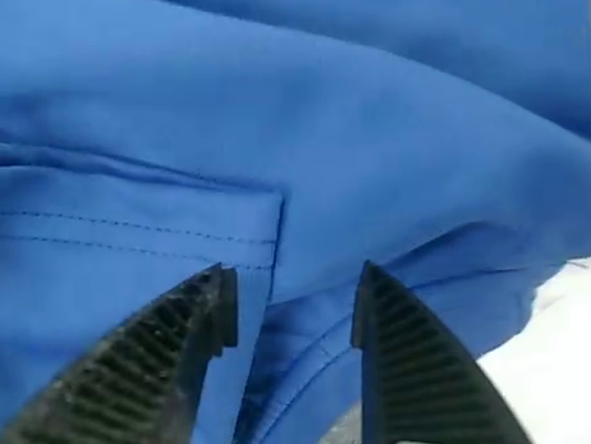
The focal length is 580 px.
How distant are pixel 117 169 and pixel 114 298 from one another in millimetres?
33

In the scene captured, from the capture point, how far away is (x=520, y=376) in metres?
0.18

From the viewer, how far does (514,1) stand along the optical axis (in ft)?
0.48

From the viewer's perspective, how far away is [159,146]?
14.4 cm

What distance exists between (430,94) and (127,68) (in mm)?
72

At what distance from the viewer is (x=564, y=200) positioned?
144 mm

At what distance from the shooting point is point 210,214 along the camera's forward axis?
5.73 inches

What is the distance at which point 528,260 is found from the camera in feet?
0.51

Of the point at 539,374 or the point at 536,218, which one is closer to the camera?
the point at 536,218

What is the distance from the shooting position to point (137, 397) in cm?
9.1

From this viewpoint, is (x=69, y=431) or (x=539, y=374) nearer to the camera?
(x=69, y=431)

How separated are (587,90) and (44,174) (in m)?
0.14

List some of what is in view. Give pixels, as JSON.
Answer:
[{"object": "blue shirt", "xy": [253, 108]}]

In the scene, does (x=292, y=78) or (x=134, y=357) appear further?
(x=292, y=78)

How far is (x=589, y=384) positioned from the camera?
0.18 m

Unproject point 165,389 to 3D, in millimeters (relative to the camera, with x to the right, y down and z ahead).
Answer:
(-21, 27, 93)

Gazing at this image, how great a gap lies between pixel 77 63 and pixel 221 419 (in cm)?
9.6

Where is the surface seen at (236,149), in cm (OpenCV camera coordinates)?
(-1.5, -1.8, 14.4)
